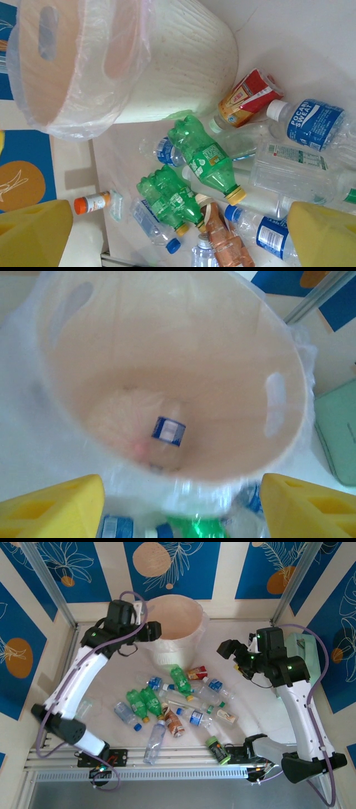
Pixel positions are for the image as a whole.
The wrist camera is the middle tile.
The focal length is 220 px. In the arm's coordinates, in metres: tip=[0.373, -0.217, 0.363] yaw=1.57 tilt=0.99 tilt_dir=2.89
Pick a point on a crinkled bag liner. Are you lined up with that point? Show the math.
Crinkled bag liner: at (183, 485)
Spot straight below the gripper: (148, 498)
Gap right in the image ≈ 0.019 m
Gap up in the image ≈ 0.007 m
Image right, in the arm's axes = (cos(yaw), sin(yaw)) = (cos(1.57), sin(1.57)) = (0.001, 1.000)
Image up, in the arm's axes = (-sin(yaw), cos(yaw)) = (-1.000, 0.001)
Move = gap right × image right + gap up × image up = 0.019 × (0.001, 1.000) + 0.007 × (-1.000, 0.001) = (-0.007, 0.019) m
Target = tip + move = (0.373, -0.217) + (-0.007, 0.019) = (0.366, -0.198) m
Distance to move = √((-0.007)² + 0.019²) = 0.02025 m
Lined up (within 0.02 m)? 0.02025 ≥ 0.02, so no
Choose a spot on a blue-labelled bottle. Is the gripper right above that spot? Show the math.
Blue-labelled bottle: at (168, 431)
Spot straight below the gripper: (148, 498)
Gap right in the image ≈ 0.084 m
Gap up in the image ≈ 0.141 m
Image right, in the arm's axes = (cos(yaw), sin(yaw)) = (cos(1.57), sin(1.57)) = (0.001, 1.000)
Image up, in the arm's axes = (-sin(yaw), cos(yaw)) = (-1.000, 0.001)
Move = gap right × image right + gap up × image up = 0.084 × (0.001, 1.000) + 0.141 × (-1.000, 0.001) = (-0.141, 0.084) m
Target = tip + move = (0.373, -0.217) + (-0.141, 0.084) = (0.232, -0.133) m
Distance to move = √((-0.141)² + 0.084²) = 0.164 m
Lined up (within 0.02 m)? 0.164 ≥ 0.02, so no
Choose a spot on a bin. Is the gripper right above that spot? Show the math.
Bin: at (223, 355)
Spot straight below the gripper: (148, 498)
Gap right in the image ≈ 0.121 m
Gap up in the image ≈ 0.214 m
Image right, in the arm's axes = (cos(yaw), sin(yaw)) = (cos(1.57), sin(1.57)) = (0.001, 1.000)
Image up, in the arm's axes = (-sin(yaw), cos(yaw)) = (-1.000, 0.001)
Move = gap right × image right + gap up × image up = 0.121 × (0.001, 1.000) + 0.214 × (-1.000, 0.001) = (-0.214, 0.121) m
Target = tip + move = (0.373, -0.217) + (-0.214, 0.121) = (0.159, -0.096) m
Distance to move = √((-0.214)² + 0.121²) = 0.246 m
Lined up (within 0.02 m)? 0.246 ≥ 0.02, so no
